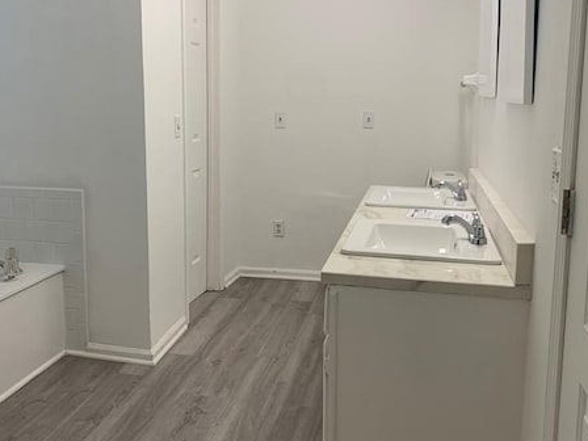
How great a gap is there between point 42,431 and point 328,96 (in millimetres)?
2707

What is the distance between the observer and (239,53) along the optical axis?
4340mm

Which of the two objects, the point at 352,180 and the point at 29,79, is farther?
the point at 352,180

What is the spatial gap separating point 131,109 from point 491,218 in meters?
1.64

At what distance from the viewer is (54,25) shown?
9.66 feet

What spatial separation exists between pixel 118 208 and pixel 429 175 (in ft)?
6.55

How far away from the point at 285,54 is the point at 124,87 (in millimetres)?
1630

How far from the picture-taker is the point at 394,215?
2739mm

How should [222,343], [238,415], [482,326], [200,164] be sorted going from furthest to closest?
[200,164] > [222,343] > [238,415] > [482,326]

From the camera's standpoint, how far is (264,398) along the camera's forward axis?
2.80 m

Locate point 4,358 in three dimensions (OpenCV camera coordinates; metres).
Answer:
(-1.24, 0.59, 2.73)

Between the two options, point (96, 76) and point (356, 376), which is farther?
point (96, 76)

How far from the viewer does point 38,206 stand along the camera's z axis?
10.2 feet

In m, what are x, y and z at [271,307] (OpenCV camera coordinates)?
(-0.14, 0.54, 3.97)

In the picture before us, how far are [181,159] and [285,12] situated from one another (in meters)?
1.46

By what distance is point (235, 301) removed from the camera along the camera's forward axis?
4.07 metres

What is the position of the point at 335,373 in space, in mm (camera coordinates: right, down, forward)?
(120, 447, 1903)

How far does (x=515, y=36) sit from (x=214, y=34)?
2.43 metres

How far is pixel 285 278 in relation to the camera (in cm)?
454

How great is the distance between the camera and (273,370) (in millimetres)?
3076

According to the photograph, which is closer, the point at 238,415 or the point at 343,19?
the point at 238,415

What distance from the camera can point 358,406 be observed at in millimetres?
1905

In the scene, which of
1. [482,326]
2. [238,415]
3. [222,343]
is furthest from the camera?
[222,343]
